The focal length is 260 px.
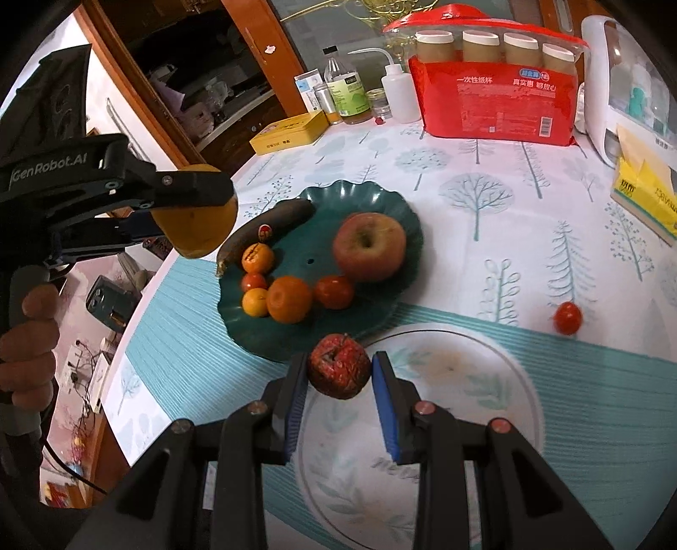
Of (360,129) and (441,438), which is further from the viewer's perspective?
(360,129)

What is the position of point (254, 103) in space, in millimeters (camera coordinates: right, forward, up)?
(-543, 1264, 1193)

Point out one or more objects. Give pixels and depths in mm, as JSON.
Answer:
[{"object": "plate", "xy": [381, 199], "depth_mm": 290}, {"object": "shrivelled apple", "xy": [337, 367], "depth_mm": 107}]

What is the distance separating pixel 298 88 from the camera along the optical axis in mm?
507

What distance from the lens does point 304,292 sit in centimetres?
23.4

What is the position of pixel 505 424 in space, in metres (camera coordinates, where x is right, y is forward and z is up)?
(0.054, 0.062, -0.043)

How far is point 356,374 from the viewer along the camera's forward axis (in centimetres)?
10.8

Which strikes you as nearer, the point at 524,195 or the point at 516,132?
the point at 524,195

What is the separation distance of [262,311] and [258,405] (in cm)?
18.5

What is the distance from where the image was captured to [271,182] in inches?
17.99

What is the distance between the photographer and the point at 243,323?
26.1 cm

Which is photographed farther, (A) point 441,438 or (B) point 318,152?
(B) point 318,152

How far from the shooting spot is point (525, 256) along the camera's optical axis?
209 millimetres

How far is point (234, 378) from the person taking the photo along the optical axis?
0.820 feet

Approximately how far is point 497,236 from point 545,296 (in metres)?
0.083

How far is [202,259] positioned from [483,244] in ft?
1.376

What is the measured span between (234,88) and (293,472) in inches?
82.60

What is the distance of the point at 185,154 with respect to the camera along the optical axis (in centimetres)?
95.5
